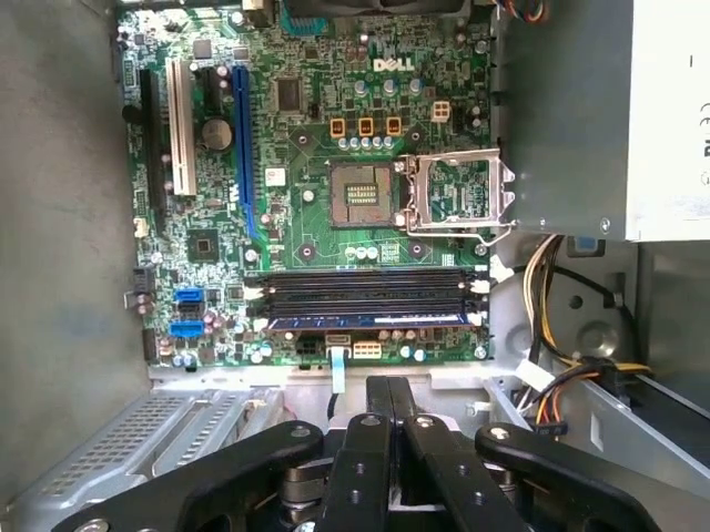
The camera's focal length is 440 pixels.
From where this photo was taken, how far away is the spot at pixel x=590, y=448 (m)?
From the lens, the spot at pixel x=590, y=448 is about 0.260 m away.
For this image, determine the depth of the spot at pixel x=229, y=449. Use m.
The estimated depth of the spot at pixel x=229, y=449 from the camera is 0.102 m.
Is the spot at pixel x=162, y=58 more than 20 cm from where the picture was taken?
Yes
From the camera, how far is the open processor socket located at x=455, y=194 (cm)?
The camera sees the open processor socket located at x=455, y=194 at a depth of 29.4 cm.
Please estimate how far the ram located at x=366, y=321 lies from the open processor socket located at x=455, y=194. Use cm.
The distance from the ram located at x=366, y=321 to the open processor socket located at x=455, y=194 is 10.4 cm.
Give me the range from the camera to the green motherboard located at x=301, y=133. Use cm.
The distance between the lens and the green motherboard located at x=301, y=133 is 29.2 cm.
